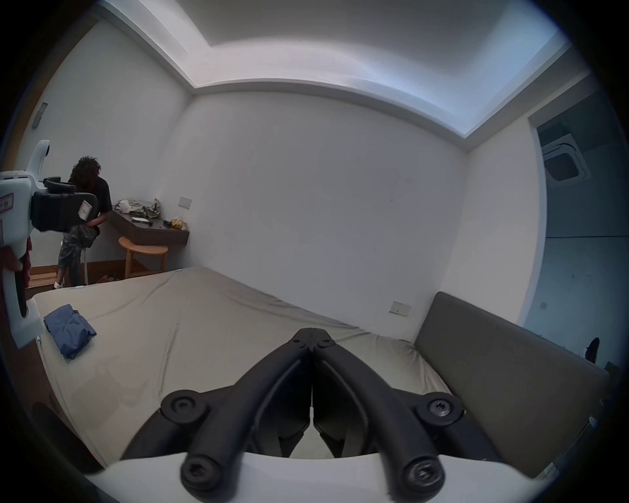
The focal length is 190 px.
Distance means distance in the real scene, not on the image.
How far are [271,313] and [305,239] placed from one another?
60.2 centimetres

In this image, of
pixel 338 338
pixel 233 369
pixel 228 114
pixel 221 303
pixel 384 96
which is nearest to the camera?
pixel 233 369

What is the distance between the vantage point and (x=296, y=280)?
1.438 m

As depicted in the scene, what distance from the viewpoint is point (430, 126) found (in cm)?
120.3

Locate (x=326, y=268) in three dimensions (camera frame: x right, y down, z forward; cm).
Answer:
(9.2, 12.3, 141.2)

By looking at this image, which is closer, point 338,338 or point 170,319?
point 170,319

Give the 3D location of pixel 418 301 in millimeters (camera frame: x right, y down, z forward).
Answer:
(856, 405, 1344)

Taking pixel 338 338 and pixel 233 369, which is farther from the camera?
pixel 338 338

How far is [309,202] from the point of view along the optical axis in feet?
4.626

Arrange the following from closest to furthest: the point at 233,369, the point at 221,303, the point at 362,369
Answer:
the point at 362,369, the point at 233,369, the point at 221,303

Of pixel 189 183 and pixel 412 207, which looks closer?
pixel 412 207

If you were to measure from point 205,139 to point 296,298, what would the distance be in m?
1.833

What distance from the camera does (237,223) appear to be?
4.837 feet

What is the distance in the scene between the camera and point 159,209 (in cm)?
148.9

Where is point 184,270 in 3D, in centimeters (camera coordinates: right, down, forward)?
(-103.5, 14.4, 123.8)

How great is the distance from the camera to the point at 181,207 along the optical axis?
153.6cm

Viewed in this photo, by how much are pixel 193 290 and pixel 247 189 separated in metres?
0.916

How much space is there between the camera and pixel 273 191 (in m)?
1.435

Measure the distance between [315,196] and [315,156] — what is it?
351mm

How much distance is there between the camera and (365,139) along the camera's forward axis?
4.415 feet

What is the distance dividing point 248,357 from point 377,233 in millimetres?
1185

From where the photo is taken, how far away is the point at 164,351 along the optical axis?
47.7 centimetres

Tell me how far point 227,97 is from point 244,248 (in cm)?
174.5
